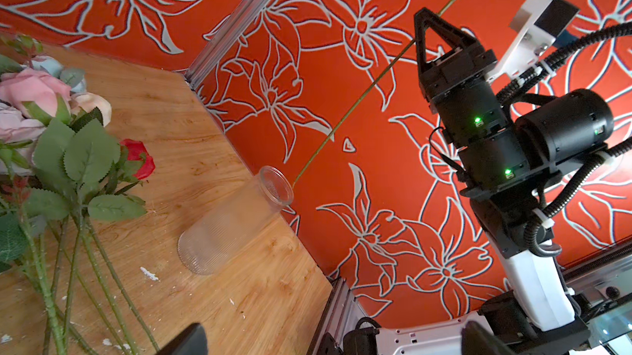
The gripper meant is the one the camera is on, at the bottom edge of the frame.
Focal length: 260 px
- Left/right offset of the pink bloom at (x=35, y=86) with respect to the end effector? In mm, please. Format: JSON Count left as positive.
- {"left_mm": 326}
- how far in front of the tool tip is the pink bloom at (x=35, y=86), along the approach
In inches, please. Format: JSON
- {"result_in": 9.7}
